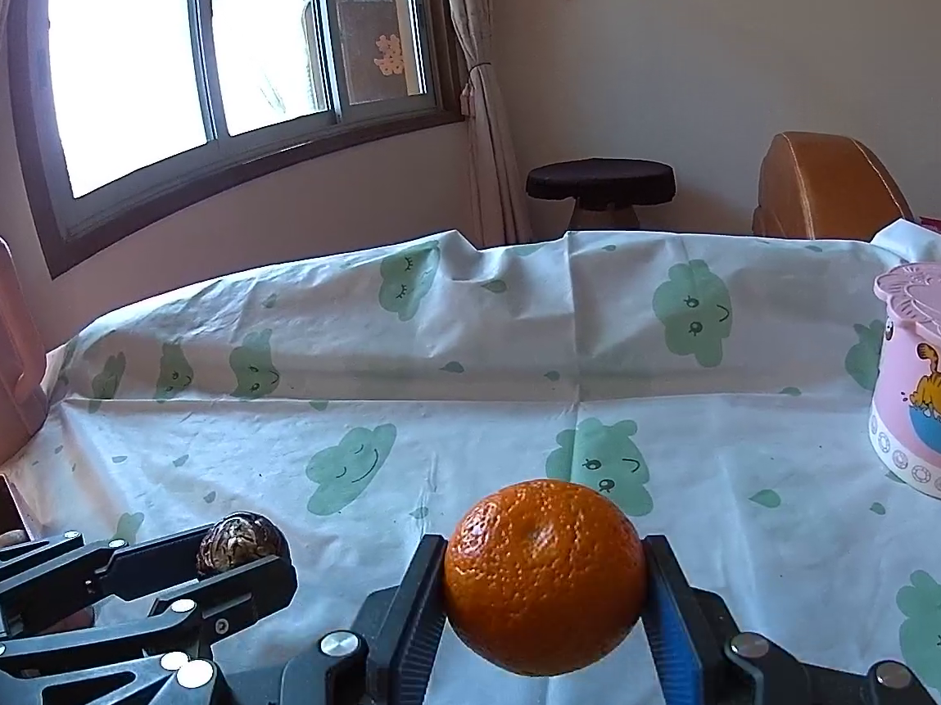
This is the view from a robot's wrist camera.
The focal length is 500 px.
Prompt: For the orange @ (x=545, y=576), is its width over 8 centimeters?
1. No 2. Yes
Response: 1

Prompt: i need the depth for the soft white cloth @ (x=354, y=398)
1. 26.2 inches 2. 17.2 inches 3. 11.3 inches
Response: 3

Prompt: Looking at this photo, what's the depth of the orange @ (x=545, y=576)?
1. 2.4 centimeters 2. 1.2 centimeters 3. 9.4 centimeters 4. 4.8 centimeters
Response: 3

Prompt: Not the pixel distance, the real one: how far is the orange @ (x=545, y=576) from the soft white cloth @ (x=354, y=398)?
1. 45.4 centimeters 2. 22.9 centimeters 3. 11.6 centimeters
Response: 2

